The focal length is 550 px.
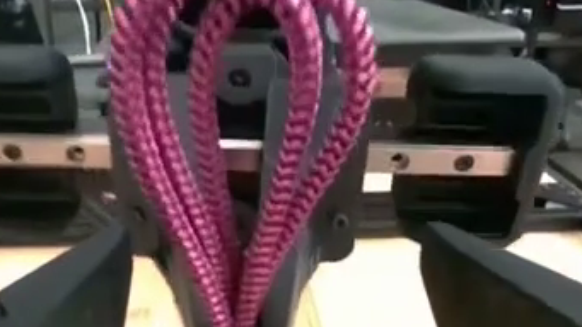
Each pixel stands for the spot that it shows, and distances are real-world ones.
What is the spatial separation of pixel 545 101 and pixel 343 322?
0.330 metres

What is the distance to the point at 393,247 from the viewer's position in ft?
1.879

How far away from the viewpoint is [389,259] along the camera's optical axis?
0.553m

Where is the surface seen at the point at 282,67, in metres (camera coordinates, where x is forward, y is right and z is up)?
(0.156, -0.003, 0.027)

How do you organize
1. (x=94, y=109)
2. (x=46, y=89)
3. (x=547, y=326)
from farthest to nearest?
(x=94, y=109)
(x=46, y=89)
(x=547, y=326)

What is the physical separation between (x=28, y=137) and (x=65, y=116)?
0.51 inches

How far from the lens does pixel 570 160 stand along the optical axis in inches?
116.13

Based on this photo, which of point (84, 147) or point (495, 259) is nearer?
point (495, 259)

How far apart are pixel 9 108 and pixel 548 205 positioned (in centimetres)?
60.9

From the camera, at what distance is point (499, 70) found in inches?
6.61

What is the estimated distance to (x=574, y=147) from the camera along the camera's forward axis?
3116 mm

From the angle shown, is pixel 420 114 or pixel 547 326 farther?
pixel 420 114

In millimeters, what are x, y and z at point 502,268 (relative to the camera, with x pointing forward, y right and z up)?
(86, 31, -16)

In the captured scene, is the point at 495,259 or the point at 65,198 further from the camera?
the point at 65,198

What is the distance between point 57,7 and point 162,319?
2.898 m

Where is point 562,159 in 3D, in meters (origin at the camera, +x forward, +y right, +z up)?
(2.973, 1.371, 0.024)

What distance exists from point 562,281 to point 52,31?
333.4 cm

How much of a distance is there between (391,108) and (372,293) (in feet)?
1.158

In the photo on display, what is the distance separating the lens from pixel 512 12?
7.182ft

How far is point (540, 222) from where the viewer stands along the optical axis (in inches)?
24.20

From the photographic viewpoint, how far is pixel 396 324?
1.530 ft

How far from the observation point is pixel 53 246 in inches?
21.61

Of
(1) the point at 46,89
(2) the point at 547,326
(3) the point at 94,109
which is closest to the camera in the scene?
(2) the point at 547,326
